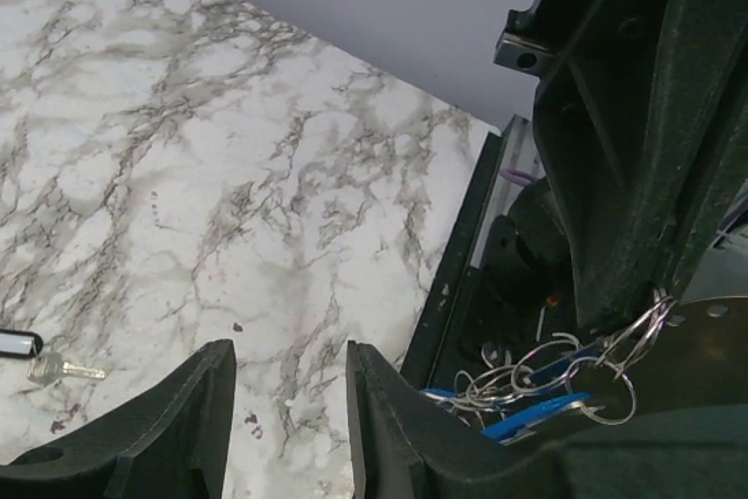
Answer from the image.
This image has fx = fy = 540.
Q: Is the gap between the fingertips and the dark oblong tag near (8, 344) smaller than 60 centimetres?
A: Yes.
